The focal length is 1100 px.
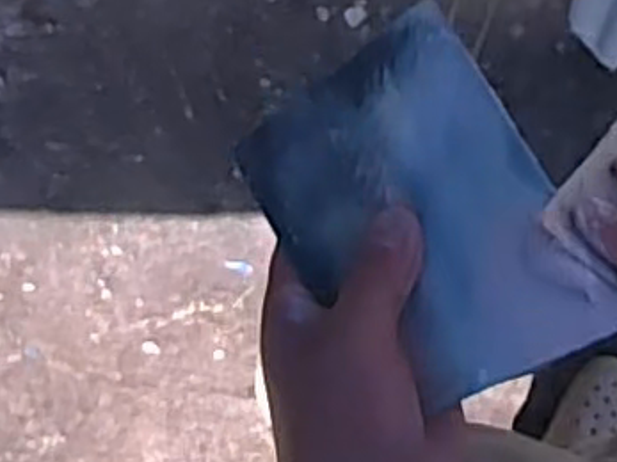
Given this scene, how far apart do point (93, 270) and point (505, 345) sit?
1.26 metres

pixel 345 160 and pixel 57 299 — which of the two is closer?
pixel 345 160

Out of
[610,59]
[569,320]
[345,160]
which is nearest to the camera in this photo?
[569,320]

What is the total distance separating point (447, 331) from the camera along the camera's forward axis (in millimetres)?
395

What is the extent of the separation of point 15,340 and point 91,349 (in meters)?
0.12

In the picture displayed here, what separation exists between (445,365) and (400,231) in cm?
5.1

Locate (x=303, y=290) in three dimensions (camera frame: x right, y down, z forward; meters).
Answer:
(-0.002, 0.022, 0.413)

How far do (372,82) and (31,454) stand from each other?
1287mm

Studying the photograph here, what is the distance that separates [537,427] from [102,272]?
648mm

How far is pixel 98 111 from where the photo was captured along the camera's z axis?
1.63 m

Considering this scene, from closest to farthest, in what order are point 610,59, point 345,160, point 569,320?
point 569,320 < point 345,160 < point 610,59

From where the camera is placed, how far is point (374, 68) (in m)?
0.42

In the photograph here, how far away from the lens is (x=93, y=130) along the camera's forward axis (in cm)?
163.0

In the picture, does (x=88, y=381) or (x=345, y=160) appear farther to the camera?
(x=88, y=381)

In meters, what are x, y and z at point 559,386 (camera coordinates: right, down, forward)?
(0.326, 0.202, 1.425)

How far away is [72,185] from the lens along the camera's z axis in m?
1.62

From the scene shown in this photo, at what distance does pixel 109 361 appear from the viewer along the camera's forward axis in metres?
1.56

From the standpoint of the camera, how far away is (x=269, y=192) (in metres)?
0.43

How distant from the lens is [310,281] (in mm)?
416

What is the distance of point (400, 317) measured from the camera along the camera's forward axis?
1.291 feet

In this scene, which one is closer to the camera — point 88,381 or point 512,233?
point 512,233

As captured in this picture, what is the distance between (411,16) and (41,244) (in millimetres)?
1281

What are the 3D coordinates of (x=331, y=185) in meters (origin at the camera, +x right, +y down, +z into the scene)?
(0.009, -0.017, 0.425)
